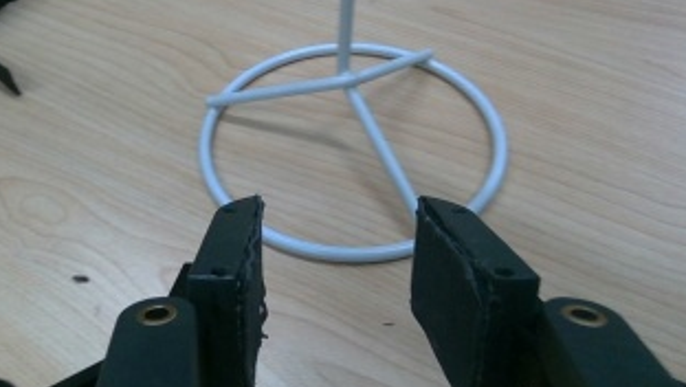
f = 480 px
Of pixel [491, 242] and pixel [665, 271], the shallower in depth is pixel [491, 242].
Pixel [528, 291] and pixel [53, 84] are 26.1 centimetres apart.
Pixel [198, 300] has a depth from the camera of 7.1 centimetres.
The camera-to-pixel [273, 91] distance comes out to 21.4 centimetres.
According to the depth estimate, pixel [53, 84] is 24.4 centimetres from the camera.
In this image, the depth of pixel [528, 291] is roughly 7.3 centimetres.
